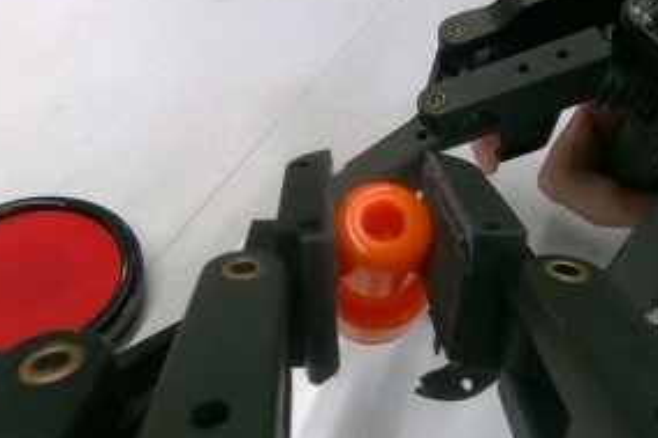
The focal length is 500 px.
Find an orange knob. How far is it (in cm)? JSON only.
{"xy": [381, 214], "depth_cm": 10.6}
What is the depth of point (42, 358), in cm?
6.2
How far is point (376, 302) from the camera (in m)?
0.111
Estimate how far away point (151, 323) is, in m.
0.178
